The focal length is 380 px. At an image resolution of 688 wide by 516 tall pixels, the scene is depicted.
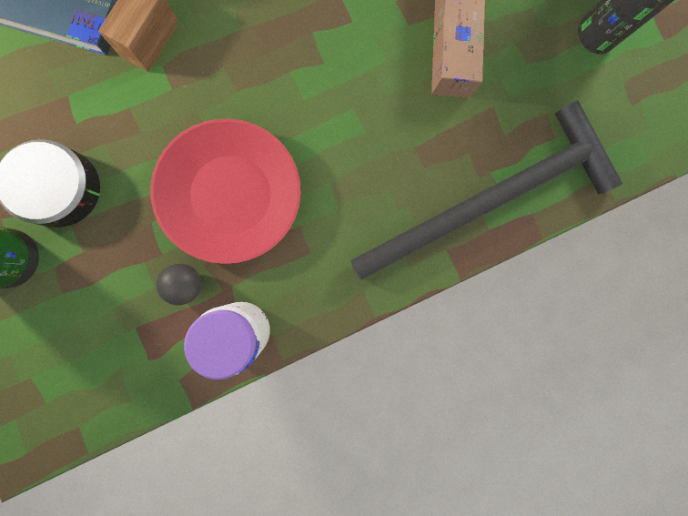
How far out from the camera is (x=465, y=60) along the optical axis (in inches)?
16.32

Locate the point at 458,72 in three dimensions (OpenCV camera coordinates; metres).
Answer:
(0.125, -0.203, 0.413)

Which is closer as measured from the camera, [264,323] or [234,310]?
[234,310]

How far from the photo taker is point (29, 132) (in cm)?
41.7

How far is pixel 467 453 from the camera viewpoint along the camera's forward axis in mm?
1230

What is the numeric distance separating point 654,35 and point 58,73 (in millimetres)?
713

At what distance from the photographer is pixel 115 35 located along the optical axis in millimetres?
383

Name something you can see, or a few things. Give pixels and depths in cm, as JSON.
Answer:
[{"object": "plate", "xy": [225, 191], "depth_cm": 42.3}, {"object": "jar", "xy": [227, 339], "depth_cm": 32.4}, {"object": "can", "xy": [46, 184], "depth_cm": 38.1}, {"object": "hammer", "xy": [503, 192], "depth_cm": 42.2}]

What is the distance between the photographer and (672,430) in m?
1.281

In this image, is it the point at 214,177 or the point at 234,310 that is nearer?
the point at 234,310

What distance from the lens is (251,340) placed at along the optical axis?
32.6 cm

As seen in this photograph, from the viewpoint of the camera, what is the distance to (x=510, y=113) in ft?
1.494

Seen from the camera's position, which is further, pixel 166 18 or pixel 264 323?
pixel 166 18

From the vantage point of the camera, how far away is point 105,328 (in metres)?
0.411

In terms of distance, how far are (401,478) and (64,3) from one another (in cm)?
134.9

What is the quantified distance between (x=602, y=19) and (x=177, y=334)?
1.934 ft

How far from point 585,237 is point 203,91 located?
132.5 centimetres

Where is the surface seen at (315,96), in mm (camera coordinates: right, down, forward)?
(-33, -187, 441)
